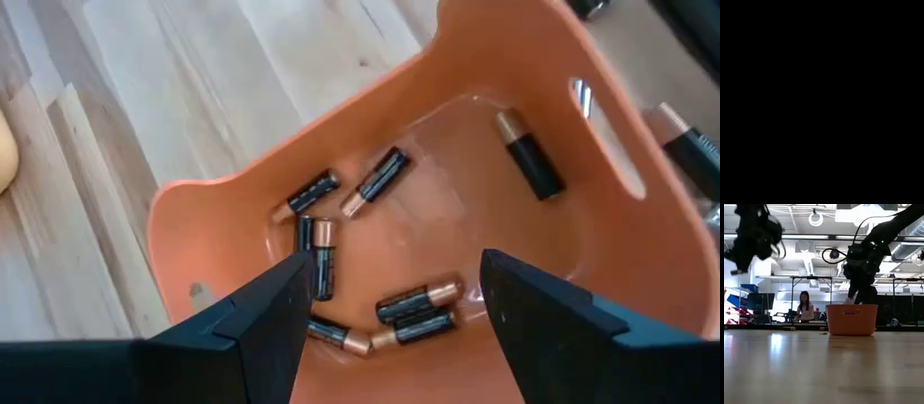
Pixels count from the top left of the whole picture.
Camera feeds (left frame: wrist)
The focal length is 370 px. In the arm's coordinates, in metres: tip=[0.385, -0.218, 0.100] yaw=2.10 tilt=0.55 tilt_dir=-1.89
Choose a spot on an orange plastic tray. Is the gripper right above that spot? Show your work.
Orange plastic tray: pixel (472, 147)
Going straight down, the gripper lands at: (453, 243)
Gap right in the image ≈ 0.011 m
Gap up in the image ≈ 0.052 m
Image right, in the arm's axes = (cos(yaw), sin(yaw)) = (cos(2.10), sin(2.10)) = (-0.505, 0.863)
Image up, in the arm's axes = (-sin(yaw), cos(yaw)) = (-0.863, -0.505)
Move = gap right * image right + gap up * image up = 0.011 * (-0.505, 0.863) + 0.052 * (-0.863, -0.505) = (-0.050, -0.017) m
Target = tip + move = (0.385, -0.218) + (-0.050, -0.017) = (0.335, -0.235) m
Length of the move = sqrt((-0.050)^2 + (-0.017)^2) = 0.053 m
Lined up (within 0.02 m)? 0.053 >= 0.02, so no
